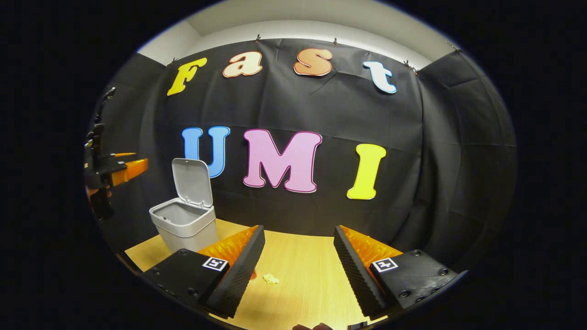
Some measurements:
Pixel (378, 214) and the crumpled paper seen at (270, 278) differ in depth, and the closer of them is the crumpled paper seen at (270, 278).
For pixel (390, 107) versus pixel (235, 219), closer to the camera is pixel (390, 107).
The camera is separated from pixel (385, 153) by 63.3 cm.
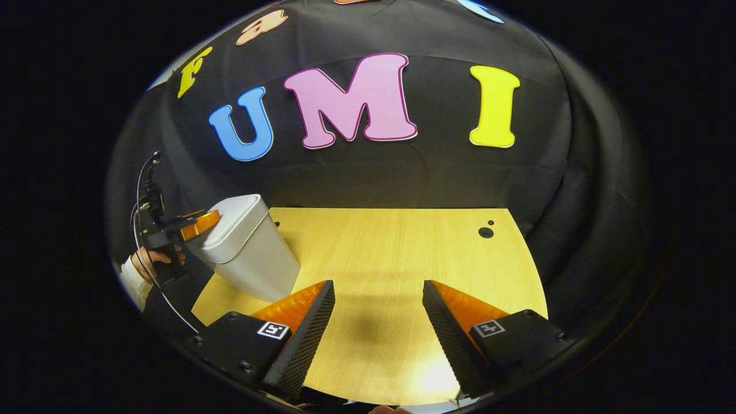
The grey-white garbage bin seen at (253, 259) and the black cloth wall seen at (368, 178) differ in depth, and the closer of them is the grey-white garbage bin.
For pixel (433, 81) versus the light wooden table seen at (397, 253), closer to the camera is pixel (433, 81).
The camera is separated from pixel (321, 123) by 49.2 cm.
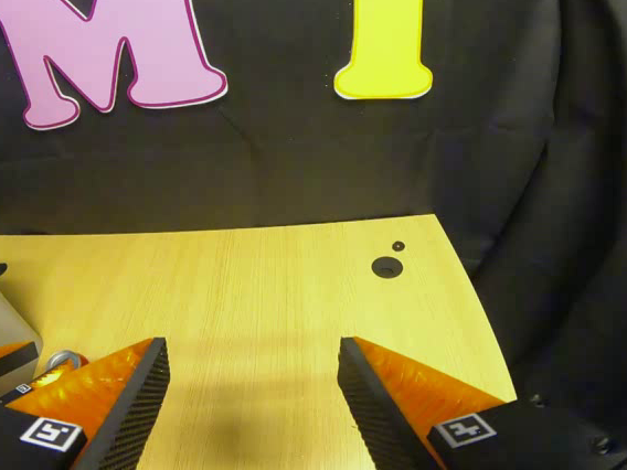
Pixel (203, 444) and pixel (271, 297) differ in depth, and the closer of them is pixel (203, 444).
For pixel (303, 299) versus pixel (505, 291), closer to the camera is pixel (303, 299).
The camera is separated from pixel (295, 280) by 61.3 cm.
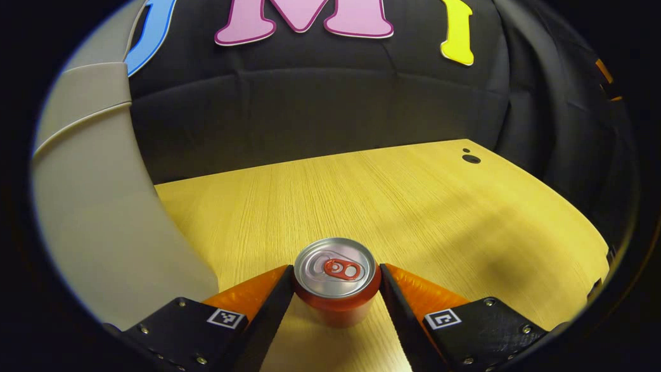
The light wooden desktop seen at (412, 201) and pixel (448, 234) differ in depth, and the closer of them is pixel (448, 234).
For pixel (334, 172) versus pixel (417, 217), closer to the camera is pixel (417, 217).
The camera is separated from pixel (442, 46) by 34.1 cm.
